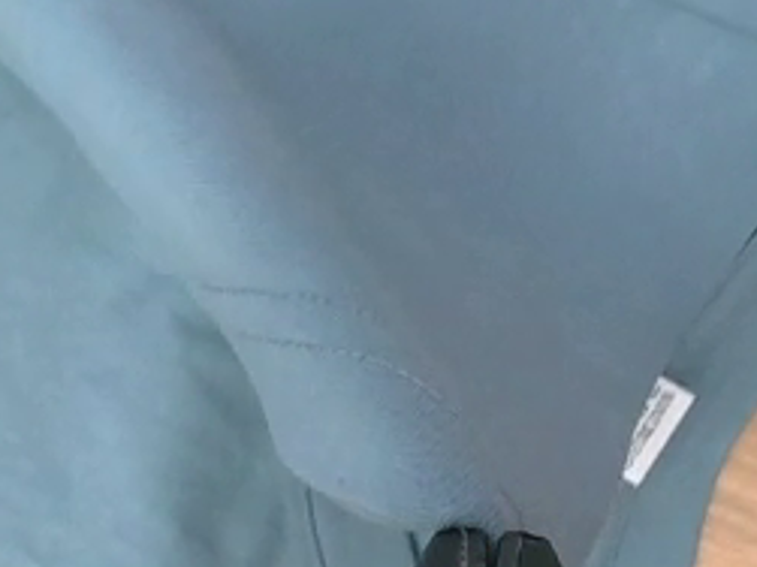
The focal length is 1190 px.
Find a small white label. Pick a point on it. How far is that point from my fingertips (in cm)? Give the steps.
Where the fingertips would meet: pixel (492, 560), depth ≈ 14.9 cm
Small white label: pixel (674, 402), depth ≈ 28.0 cm
Ahead = object depth - fingertip depth = 28.0 - 14.9 = 13.1 cm
Right of the fingertips ≈ 4.1 cm
Down from the fingertips ≈ -2.2 cm
Straight-line distance = √(ahead² + right² + down²) = √(13.1² + 4.1² + (-2.2)²) = 13.9 cm
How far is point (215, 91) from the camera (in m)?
0.211
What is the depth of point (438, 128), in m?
0.278
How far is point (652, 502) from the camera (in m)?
0.283
